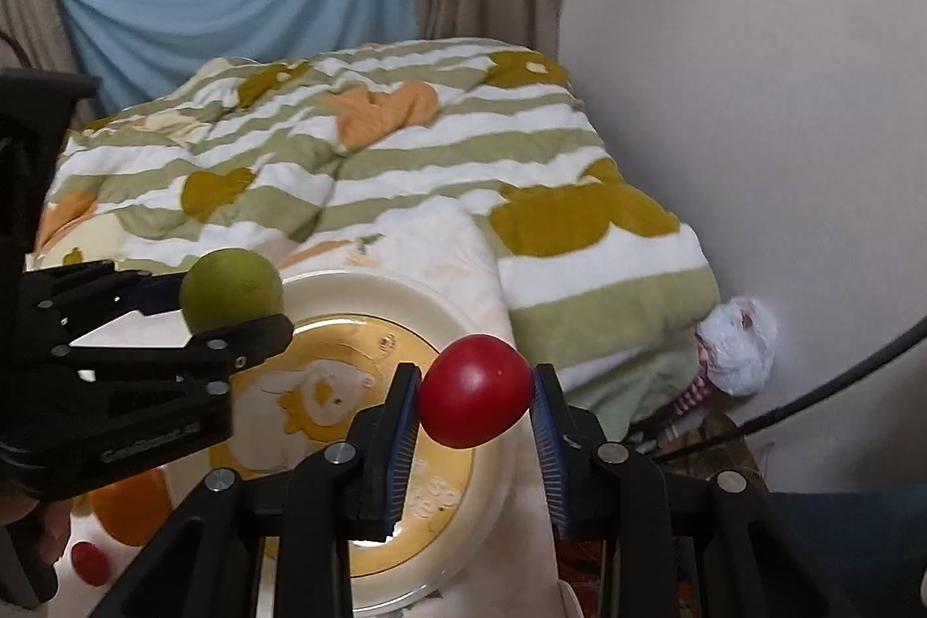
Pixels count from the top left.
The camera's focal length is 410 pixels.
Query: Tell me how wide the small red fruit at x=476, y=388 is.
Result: About 34 millimetres, judging by the image.
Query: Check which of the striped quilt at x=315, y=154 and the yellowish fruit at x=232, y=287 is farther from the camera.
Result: The striped quilt is further.
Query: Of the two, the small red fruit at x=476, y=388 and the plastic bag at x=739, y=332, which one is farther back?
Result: The farther one is the plastic bag.
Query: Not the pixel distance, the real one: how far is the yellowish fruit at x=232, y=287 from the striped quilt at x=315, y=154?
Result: About 539 millimetres apart.
